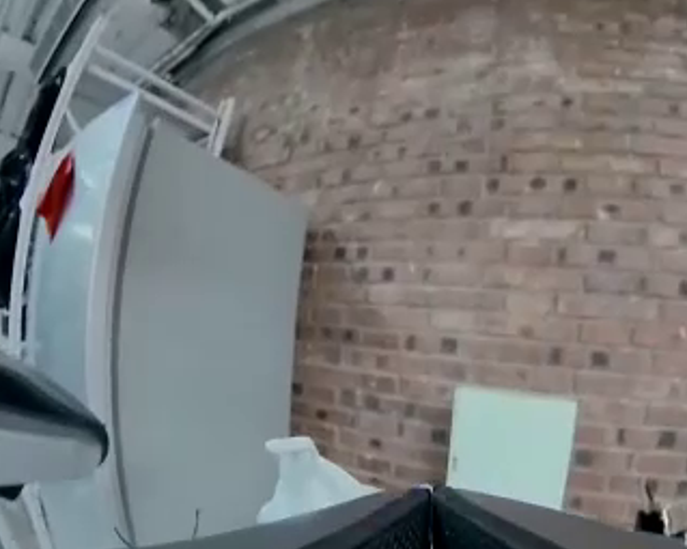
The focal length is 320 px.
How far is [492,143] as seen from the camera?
0.760m

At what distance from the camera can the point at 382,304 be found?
2.819 ft

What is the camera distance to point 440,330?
760mm

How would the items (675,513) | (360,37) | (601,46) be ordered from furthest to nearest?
(360,37)
(601,46)
(675,513)

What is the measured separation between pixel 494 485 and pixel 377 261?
621mm

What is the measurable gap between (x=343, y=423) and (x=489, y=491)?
0.459 metres

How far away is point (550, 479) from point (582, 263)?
0.477 m

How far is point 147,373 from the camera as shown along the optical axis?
21.91 inches

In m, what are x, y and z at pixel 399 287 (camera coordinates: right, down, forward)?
(0.143, 0.032, 0.839)

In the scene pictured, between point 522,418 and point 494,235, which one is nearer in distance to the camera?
point 522,418

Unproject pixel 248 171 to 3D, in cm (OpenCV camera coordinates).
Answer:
(-36.1, -38.5, 125.6)

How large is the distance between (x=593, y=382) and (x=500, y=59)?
2.975ft

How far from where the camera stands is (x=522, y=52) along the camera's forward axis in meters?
0.751

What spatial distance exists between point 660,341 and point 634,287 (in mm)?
137

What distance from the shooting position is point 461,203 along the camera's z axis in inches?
30.76

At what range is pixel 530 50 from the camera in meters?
0.738

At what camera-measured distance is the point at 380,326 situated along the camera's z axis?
85.3 cm

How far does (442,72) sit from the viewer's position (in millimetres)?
876

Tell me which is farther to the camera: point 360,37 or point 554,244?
point 360,37

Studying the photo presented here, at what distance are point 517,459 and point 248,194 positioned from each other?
2.649ft

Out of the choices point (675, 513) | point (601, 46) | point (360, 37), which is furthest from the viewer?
point (360, 37)

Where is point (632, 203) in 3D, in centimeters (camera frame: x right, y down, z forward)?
(63.3, -19.0, 54.9)
